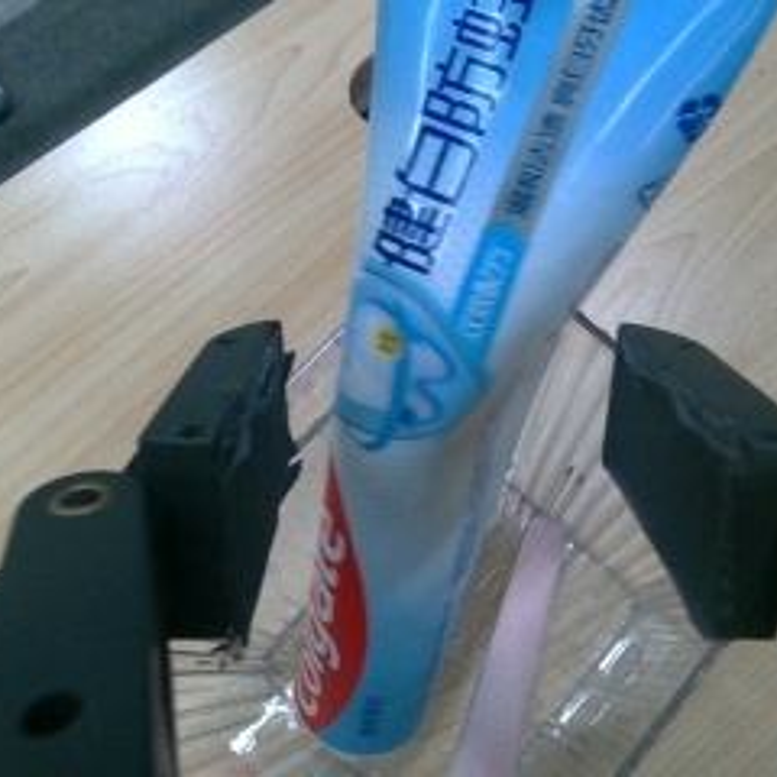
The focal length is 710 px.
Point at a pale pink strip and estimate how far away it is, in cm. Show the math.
Pixel: (513, 649)
Opposite edges: (489, 644), (539, 656)
Span in the image = √((539 − 489)² + (656 − 644)²) = 51 px
True span ≈ 1.2 cm
Distance = focal length × true span ÷ span in the image = 710 × 1.2 ÷ 51 = 16.7 cm
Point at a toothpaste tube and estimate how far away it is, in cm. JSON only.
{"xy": [448, 403], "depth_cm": 11.1}
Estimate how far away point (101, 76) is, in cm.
115.9
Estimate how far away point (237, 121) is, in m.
0.30
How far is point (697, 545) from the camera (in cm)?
8.7
